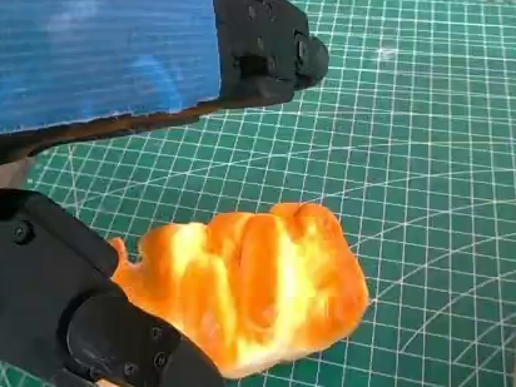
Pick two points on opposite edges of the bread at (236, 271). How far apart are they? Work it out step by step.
Physical span ≈ 5.8 cm
Edge pixels: (221, 215), (263, 369)
Apparent span = √((263 - 221)² + (369 - 215)²) = 160 px
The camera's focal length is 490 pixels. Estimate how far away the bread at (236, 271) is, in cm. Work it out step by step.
Depth = focal length × physical span / apparent span = 490 × 5.8 / 160 = 17.8 cm
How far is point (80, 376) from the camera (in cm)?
8.7
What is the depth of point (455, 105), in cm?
26.1
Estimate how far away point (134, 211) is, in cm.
24.4
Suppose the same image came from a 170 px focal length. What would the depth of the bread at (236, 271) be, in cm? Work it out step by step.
Depth = focal length × physical span / apparent span = 170 × 5.8 / 160 = 6.2 cm
